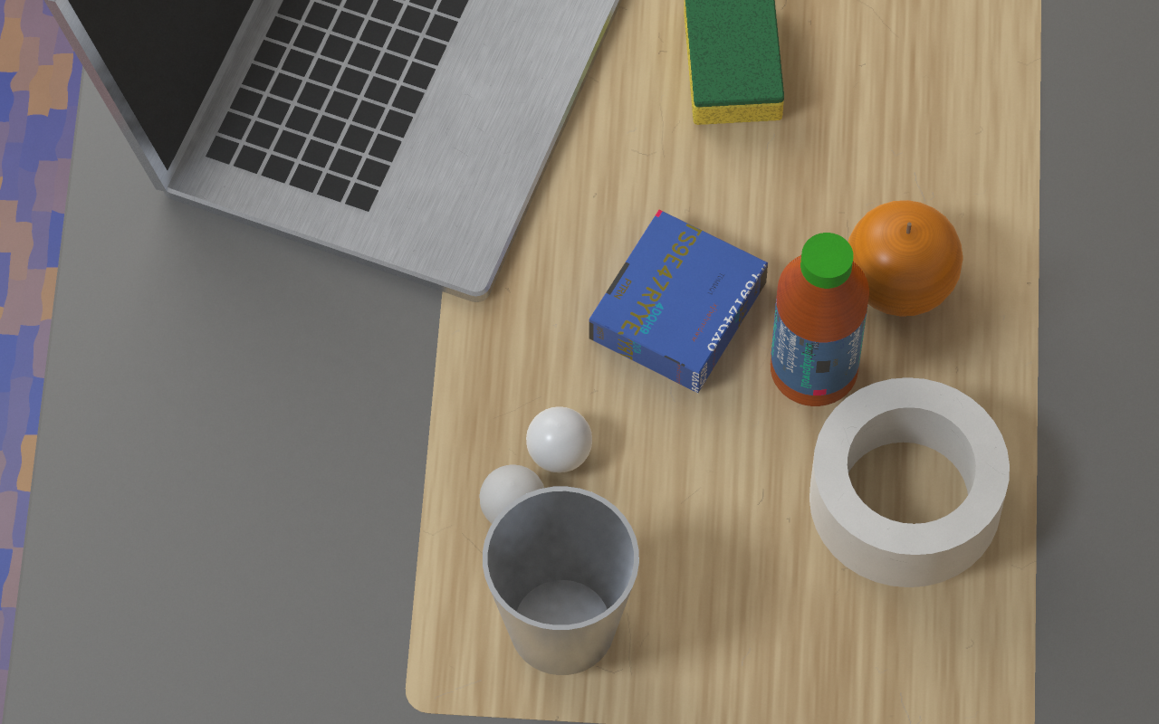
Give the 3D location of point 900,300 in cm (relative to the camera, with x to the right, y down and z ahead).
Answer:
(19.5, -3.8, 219.9)

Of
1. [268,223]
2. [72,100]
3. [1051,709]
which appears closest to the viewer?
[1051,709]

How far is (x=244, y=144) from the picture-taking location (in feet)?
7.499

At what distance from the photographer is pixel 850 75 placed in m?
2.320

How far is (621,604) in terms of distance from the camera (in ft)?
6.731

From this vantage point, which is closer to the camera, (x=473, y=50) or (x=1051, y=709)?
(x=1051, y=709)

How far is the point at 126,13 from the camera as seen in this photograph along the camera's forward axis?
2183 mm

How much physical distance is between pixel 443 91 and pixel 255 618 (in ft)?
1.221

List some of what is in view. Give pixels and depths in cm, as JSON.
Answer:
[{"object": "cup", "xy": [560, 576], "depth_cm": 215.4}, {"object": "box", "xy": [678, 300], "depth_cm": 221.6}]

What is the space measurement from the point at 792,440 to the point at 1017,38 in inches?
12.76

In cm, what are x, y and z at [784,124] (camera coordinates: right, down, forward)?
(13.0, -15.1, 230.4)

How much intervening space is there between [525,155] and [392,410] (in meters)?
0.191

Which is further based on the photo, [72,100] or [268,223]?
[72,100]

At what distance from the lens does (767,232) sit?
7.444 ft

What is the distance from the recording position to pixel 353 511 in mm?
2184

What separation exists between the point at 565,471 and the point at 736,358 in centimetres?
13.4

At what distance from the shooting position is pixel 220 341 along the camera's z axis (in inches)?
88.05

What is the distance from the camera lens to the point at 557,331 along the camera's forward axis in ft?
7.343
